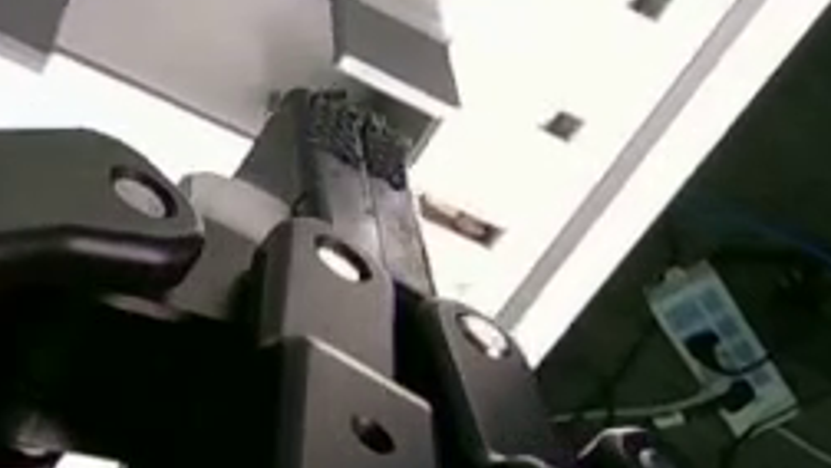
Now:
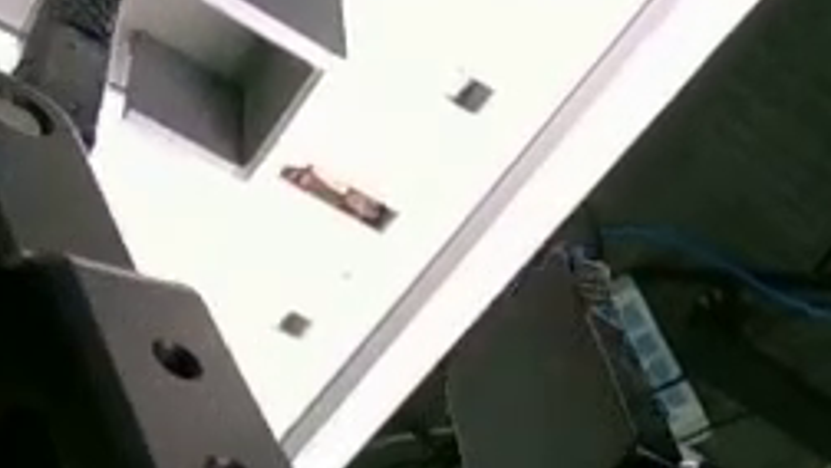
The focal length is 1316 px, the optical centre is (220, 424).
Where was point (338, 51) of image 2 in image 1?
[451, 101]
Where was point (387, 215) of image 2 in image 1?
[494, 233]
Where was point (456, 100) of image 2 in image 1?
[549, 129]
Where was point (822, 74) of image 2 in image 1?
out of view
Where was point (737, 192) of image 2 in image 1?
[809, 173]
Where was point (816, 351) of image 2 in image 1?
out of view
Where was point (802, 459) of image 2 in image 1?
out of view
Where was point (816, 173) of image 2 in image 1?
out of view
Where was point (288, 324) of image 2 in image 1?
hidden
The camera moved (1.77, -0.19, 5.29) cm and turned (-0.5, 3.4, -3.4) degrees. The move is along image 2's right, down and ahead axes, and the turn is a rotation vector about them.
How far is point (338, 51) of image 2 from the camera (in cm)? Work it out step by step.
Same point in image 1: (451, 101)
Lens distortion: small
Corrected for the turn = (451, 101) rotated by (0.5, -3.4, 3.4) degrees = (391, 104)
Parallax in x = 391 - 338 = 53 px
Pixels from centre = 391 - 220 = 171 px
Depth = (focal length * move right - pixels from centre * move ahead) / parallax = (1316 * 1.77 - 171 * 5.29) / 53 = (2329.32 - 904.59) / 53 = 1424.73 / 53 = 26.9 cm
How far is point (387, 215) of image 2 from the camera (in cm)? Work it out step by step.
Same point in image 1: (494, 233)
Lens distortion: small
Corrected for the turn = (494, 233) rotated by (0.5, -3.4, 3.4) degrees = (425, 238)
Parallax in x = 425 - 387 = 38 px
Pixels from centre = 425 - 220 = 205 px
Depth = (focal length * move right - pixels from centre * move ahead) / parallax = (1316 * 1.77 - 205 * 5.29) / 38 = (2329.32 - 1084.45) / 38 = 1244.87 / 38 = 32.8 cm
